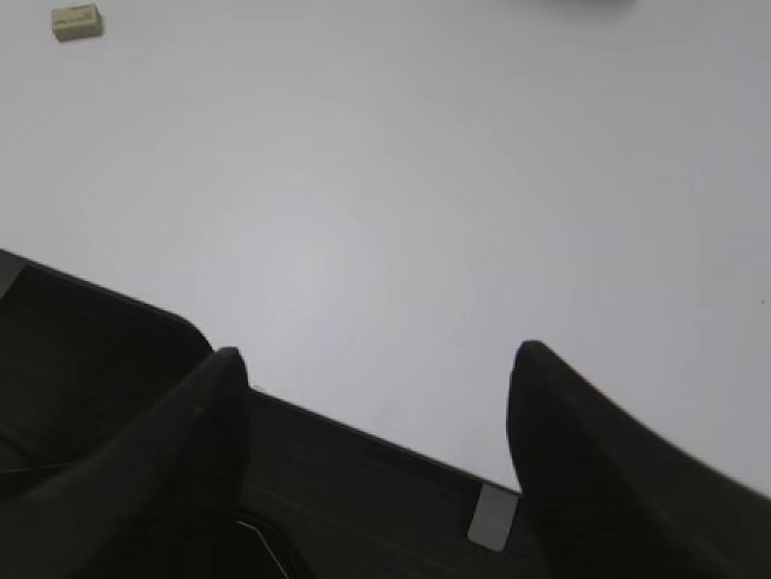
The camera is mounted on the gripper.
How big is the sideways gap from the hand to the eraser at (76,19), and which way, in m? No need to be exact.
left: 0.21 m

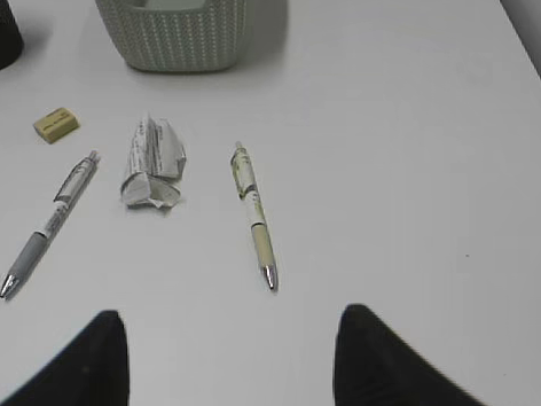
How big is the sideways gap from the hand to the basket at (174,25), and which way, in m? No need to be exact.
left: 0.04 m

